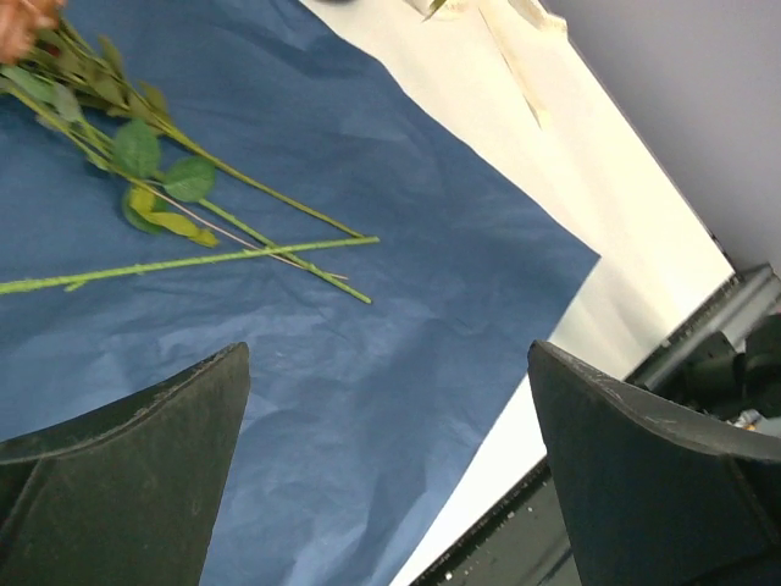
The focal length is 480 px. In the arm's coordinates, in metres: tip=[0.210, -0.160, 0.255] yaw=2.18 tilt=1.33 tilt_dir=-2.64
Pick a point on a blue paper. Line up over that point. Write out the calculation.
Blue paper: at (375, 402)
Spot straight below the gripper: (274, 445)
Gap right in the image ≈ 0.079 m
Gap up in the image ≈ 0.039 m
Image right, in the arm's axes = (cos(yaw), sin(yaw)) = (cos(2.18), sin(2.18)) = (-0.572, 0.820)
Image up, in the arm's axes = (-sin(yaw), cos(yaw)) = (-0.820, -0.572)
Move = gap right × image right + gap up × image up = 0.079 × (-0.572, 0.820) + 0.039 × (-0.820, -0.572) = (-0.077, 0.042) m
New position = tip + move = (0.210, -0.160) + (-0.077, 0.042) = (0.133, -0.118) m
Length of the move = √((-0.077)² + 0.042²) = 0.088 m
Lined up to begin with (within 0.02 m)? 0.088 ≥ 0.02, so no
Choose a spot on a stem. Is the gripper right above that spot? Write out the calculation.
Stem: at (71, 281)
Spot straight below the gripper: (274, 445)
Gap right in the image ≈ -0.151 m
Gap up in the image ≈ 0.103 m
Image right, in the arm's axes = (cos(yaw), sin(yaw)) = (cos(2.18), sin(2.18)) = (-0.572, 0.820)
Image up, in the arm's axes = (-sin(yaw), cos(yaw)) = (-0.820, -0.572)
Move = gap right × image right + gap up × image up = -0.151 × (-0.572, 0.820) + 0.103 × (-0.820, -0.572) = (0.002, -0.183) m
New position = tip + move = (0.210, -0.160) + (0.002, -0.183) = (0.212, -0.343) m
Length of the move = √(0.002² + (-0.183)²) = 0.183 m
Lined up (within 0.02 m)? 0.183 ≥ 0.02, so no
